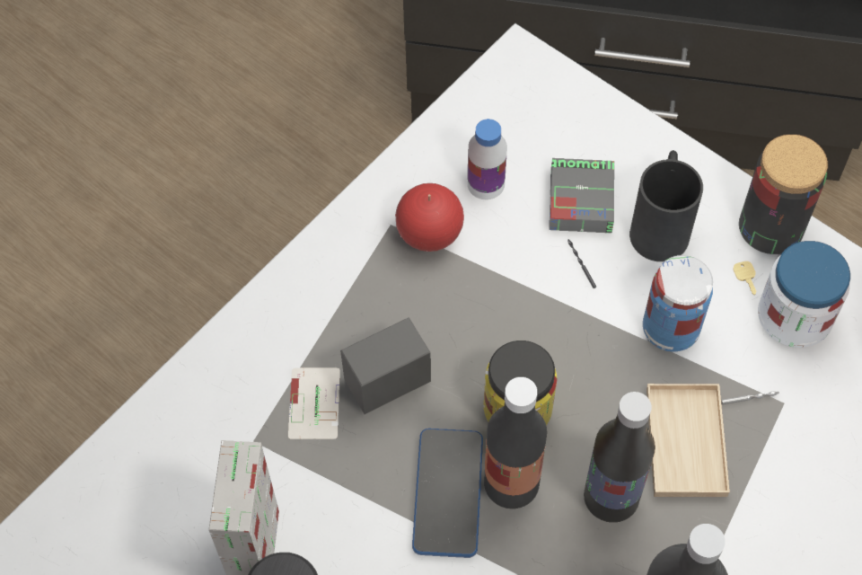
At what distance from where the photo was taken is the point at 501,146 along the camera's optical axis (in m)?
1.74

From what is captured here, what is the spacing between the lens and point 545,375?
1.59 m

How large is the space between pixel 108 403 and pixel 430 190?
1.19m

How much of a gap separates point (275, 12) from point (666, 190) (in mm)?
1581

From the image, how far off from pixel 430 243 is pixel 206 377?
295 mm

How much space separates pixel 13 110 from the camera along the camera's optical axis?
9.957 ft

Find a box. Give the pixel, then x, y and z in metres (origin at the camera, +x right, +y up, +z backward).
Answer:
(242, 508), at (-0.177, -0.207, -1.430)

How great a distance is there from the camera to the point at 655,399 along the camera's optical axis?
1.68m

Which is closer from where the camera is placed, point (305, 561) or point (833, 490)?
point (305, 561)

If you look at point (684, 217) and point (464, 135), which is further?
point (464, 135)

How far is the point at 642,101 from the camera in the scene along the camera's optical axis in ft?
9.02

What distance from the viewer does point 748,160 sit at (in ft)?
9.55

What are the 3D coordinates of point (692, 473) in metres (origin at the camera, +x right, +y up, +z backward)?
(0.282, -0.201, -1.639)

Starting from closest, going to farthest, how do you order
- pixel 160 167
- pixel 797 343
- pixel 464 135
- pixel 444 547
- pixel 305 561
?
1. pixel 305 561
2. pixel 444 547
3. pixel 797 343
4. pixel 464 135
5. pixel 160 167

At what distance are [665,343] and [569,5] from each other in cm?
100.6

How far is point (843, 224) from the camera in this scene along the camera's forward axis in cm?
289.3

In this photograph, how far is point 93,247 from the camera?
2880mm

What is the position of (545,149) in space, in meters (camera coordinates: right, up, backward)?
(0.139, 0.168, -1.849)
